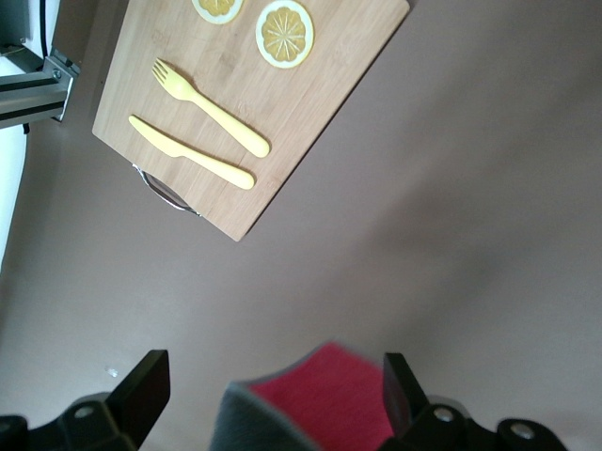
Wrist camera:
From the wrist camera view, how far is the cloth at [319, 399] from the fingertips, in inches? ~2.6 inches.
